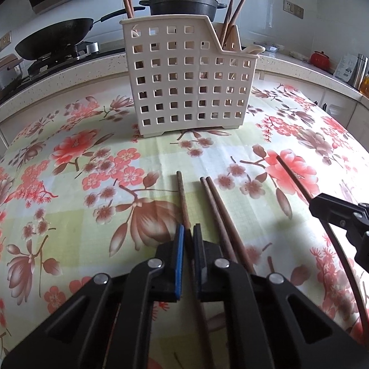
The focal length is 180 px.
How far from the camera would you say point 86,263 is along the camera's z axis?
114mm

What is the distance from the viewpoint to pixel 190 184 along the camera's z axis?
16.5cm

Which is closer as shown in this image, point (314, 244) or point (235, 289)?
point (235, 289)

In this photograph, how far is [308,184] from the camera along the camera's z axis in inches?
6.48

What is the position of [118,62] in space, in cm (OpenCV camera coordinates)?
(-12.8, -23.4, 26.0)

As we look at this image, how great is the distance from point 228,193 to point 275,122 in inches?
7.25

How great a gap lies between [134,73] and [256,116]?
0.670 ft

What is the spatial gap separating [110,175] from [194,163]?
90mm

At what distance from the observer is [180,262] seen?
0.084m

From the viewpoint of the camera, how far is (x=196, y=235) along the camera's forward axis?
10.6 cm

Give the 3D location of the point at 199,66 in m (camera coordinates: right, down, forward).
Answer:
(0.015, -0.125, 0.155)

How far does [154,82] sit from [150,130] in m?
0.063

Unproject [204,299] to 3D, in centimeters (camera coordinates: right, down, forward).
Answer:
(0.9, 5.2, 6.6)

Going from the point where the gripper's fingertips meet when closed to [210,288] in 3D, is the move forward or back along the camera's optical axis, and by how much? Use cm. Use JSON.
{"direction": "back", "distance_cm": 6.3}

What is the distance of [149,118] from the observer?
195mm

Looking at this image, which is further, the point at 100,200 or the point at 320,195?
the point at 100,200

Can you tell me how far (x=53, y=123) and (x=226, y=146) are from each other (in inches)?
13.45

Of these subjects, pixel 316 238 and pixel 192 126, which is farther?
pixel 192 126

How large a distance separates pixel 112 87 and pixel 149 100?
204 millimetres

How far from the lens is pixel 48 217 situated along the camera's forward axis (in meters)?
0.139

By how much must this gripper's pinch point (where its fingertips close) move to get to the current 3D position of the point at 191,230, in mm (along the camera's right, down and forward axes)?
(2, -1, 3)

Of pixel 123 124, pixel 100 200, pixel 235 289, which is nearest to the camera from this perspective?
pixel 235 289

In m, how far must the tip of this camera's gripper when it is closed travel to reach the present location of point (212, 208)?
0.031

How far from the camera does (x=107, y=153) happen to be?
0.651 ft

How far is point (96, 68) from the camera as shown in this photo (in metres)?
0.256

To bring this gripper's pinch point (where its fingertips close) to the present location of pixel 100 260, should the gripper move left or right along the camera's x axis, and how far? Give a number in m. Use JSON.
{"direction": "left", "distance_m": 0.068}

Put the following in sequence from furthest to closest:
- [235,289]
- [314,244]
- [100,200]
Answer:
[100,200] → [314,244] → [235,289]
